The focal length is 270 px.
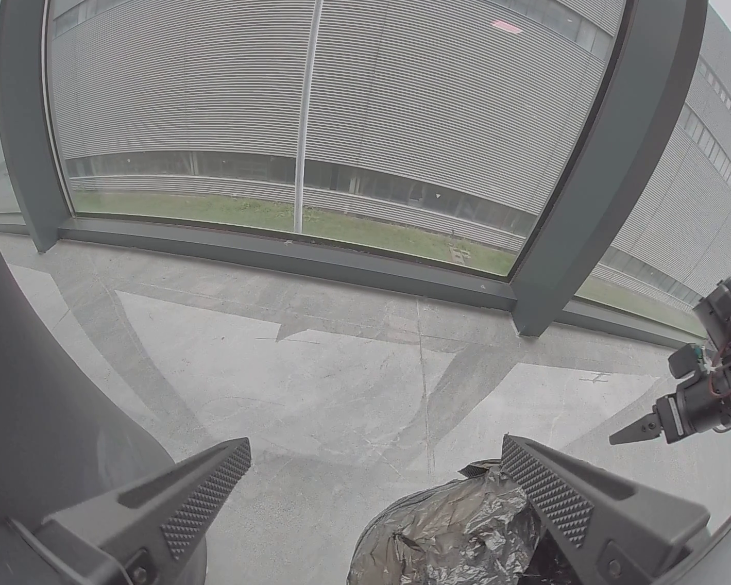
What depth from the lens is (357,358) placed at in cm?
47.6

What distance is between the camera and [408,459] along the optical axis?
349 mm

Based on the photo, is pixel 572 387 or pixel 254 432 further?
pixel 572 387

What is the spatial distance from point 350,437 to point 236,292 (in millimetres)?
382

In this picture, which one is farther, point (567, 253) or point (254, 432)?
point (567, 253)

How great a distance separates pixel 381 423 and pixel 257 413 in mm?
193

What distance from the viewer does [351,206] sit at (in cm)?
59.5

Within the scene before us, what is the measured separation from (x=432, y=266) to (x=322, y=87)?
18.53 inches

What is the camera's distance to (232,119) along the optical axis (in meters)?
0.469

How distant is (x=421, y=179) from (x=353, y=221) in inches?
7.20

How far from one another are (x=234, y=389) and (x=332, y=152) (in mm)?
481

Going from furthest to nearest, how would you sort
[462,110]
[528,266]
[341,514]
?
1. [528,266]
2. [462,110]
3. [341,514]

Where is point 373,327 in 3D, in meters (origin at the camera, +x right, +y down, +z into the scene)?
(0.016, 0.071, 0.541)

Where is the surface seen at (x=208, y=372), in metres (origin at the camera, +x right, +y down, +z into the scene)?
(-0.263, 0.130, 0.396)

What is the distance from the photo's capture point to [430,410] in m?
0.417

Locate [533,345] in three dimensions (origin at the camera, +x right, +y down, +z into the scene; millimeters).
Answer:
(412, 127, 578)

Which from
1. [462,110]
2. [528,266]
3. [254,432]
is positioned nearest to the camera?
[254,432]

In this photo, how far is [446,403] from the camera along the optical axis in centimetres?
43.3

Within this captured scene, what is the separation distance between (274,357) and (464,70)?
0.621 metres

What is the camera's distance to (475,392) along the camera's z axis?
0.457m

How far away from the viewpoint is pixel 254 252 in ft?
1.949

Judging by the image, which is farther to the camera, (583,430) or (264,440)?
(583,430)

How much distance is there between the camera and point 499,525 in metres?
0.107
